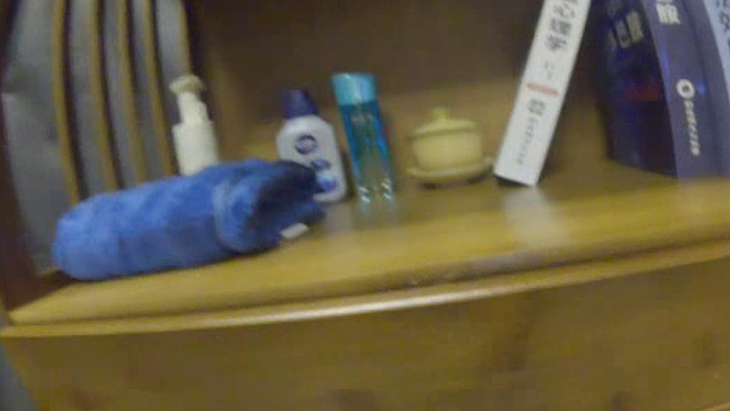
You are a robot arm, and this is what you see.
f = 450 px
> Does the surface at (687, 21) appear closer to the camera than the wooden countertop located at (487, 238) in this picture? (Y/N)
N
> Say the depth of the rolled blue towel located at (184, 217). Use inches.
Roughly 9.8 inches from the viewpoint.
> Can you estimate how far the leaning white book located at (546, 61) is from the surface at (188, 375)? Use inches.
That's roughly 13.3 inches.
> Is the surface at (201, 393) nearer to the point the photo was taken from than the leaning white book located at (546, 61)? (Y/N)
Y
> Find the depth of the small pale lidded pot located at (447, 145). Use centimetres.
Looks like 40.9 centimetres.
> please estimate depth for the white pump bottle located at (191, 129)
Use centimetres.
Approximately 45.3 centimetres.
